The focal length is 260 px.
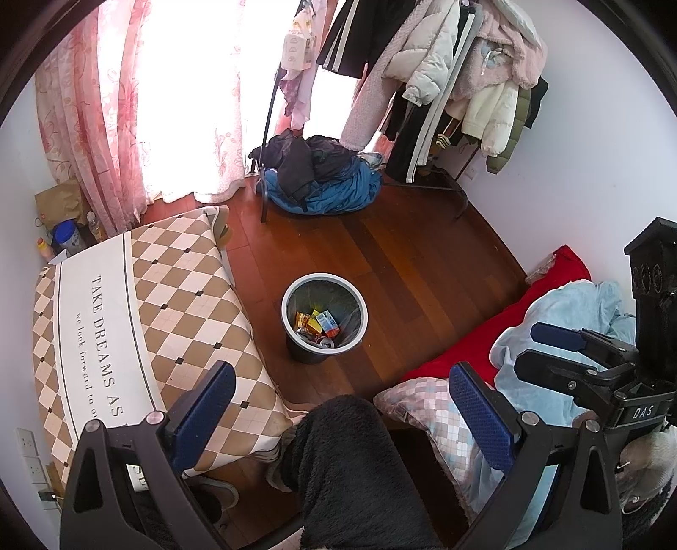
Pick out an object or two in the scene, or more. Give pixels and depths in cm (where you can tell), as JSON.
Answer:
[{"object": "checked cloth", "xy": [145, 322], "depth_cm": 38.9}, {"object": "coat rack", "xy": [444, 76], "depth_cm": 65.5}, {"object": "grey round trash bin", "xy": [292, 303]}]

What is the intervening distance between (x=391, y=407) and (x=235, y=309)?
16.90 inches

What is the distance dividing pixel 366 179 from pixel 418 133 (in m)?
0.334

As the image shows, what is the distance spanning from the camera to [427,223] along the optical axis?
1.480 m

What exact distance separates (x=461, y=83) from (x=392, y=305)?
1091 millimetres

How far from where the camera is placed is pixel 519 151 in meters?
1.194

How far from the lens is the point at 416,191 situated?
1638 millimetres

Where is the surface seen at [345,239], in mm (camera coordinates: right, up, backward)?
(25, 228, -1218)

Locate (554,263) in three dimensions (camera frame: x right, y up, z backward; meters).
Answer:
(1.261, 0.139, -1.134)

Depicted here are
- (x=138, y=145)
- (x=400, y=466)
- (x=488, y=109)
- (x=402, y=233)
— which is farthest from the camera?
(x=402, y=233)

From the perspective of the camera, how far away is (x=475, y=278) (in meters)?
1.361

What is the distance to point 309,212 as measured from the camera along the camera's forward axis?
3.742ft

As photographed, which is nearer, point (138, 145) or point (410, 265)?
point (138, 145)

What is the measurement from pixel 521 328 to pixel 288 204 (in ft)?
3.320

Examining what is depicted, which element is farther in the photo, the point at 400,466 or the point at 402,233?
the point at 402,233

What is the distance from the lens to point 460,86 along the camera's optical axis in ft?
2.703

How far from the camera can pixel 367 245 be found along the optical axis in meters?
1.236

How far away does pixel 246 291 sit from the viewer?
0.941m
